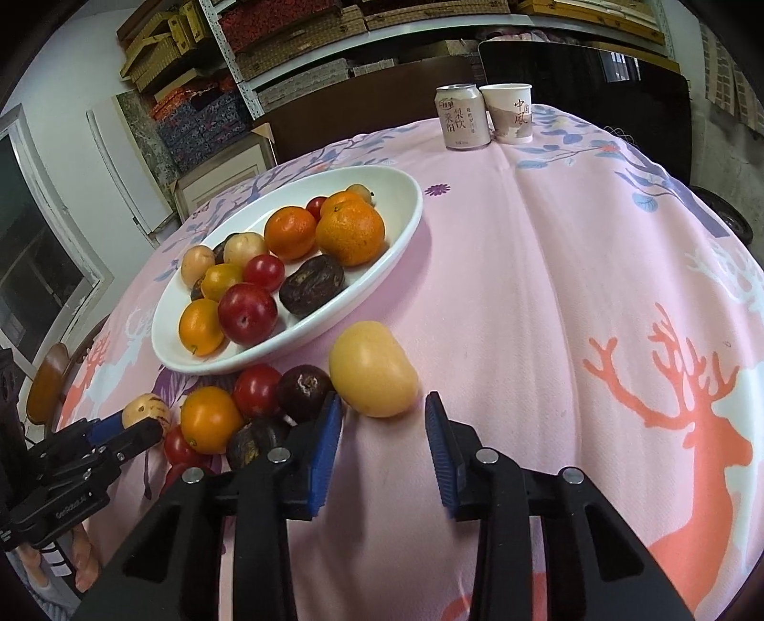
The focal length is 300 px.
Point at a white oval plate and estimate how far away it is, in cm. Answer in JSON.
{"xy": [382, 191], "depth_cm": 24.7}
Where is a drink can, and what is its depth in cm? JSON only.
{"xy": [460, 117], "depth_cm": 29.2}
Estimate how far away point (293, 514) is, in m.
0.062
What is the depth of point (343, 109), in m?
0.885
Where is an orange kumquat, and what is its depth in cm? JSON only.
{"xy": [210, 420], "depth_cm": 12.5}
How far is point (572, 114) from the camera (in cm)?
67.3
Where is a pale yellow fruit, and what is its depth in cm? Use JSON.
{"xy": [373, 367], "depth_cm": 11.5}
